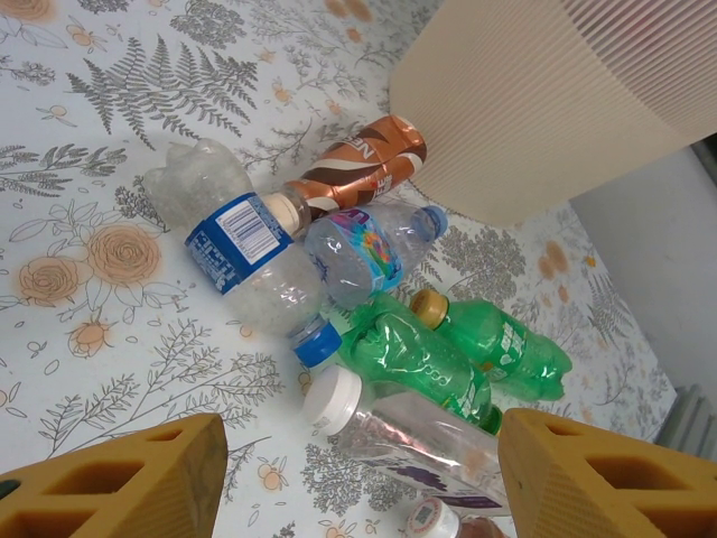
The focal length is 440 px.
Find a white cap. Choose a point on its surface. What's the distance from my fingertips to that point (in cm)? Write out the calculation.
Where the fingertips would meet: at (362, 433), depth ≈ 9.3 cm
White cap: at (334, 392), depth ≈ 25.4 cm
Forward = object depth − fingertip depth = 25.4 − 9.3 = 16.1 cm
Right of the fingertips ≈ -1.3 cm
Down from the fingertips ≈ 3.6 cm
Total distance = √(forward² + right² + down²) = √(16.1² + (-1.3)² + 3.6²) = 16.5 cm
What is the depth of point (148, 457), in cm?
7.1
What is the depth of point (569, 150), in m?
0.379
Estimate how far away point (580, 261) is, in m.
0.611
